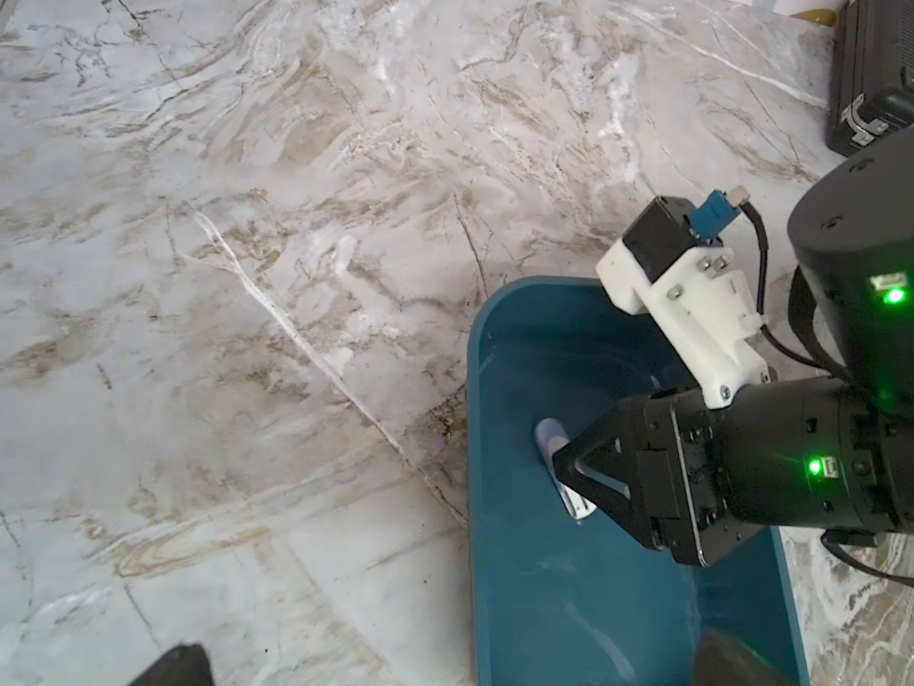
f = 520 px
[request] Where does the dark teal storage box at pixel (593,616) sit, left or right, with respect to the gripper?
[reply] right
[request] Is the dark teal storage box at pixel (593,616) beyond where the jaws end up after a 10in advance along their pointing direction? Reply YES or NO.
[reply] NO
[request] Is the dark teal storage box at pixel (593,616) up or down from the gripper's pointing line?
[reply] down
